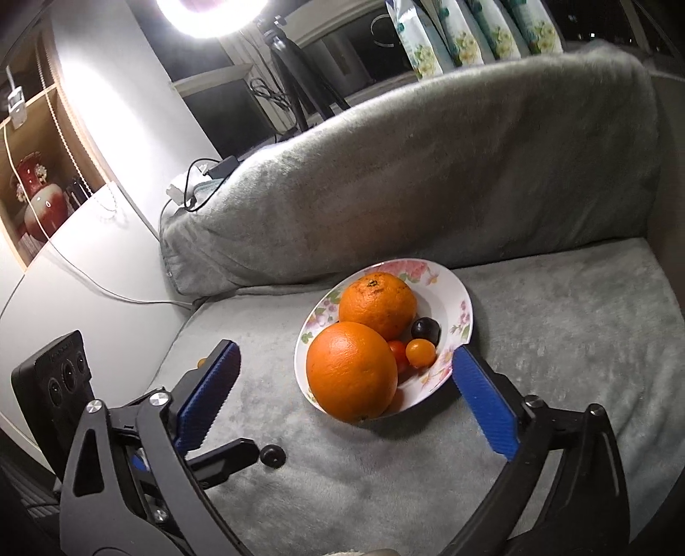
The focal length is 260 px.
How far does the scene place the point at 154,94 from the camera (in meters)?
0.457

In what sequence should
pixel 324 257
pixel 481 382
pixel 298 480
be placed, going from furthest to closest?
1. pixel 324 257
2. pixel 298 480
3. pixel 481 382

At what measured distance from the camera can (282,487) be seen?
7.07 inches

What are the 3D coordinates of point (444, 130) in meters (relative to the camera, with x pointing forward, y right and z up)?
(0.183, 0.085, 0.122)

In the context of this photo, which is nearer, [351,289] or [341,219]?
[351,289]

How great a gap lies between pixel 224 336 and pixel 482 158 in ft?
1.494

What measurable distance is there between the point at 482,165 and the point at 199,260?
1.709 feet

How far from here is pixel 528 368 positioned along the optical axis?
0.160 meters

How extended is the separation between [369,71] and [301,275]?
2.880 feet

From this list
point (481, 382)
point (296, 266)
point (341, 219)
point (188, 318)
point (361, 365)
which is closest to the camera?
point (481, 382)

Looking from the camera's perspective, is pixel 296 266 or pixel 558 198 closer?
pixel 558 198

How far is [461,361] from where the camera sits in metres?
0.104

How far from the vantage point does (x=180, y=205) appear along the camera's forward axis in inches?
19.20

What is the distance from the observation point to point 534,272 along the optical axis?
0.698 ft

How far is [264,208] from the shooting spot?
0.981 feet

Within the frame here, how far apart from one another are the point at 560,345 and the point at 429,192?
0.181 metres

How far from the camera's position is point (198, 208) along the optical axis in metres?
0.367

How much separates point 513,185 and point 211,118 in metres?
0.946

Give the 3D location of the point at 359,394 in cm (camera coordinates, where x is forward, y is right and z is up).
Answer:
(15.1, 1.0, -7.2)

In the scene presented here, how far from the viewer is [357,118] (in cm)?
20.7

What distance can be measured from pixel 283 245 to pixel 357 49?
89.1 centimetres

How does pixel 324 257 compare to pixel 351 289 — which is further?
pixel 324 257

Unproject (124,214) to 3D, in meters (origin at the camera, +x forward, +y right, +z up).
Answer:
(0.441, -0.504, 0.142)
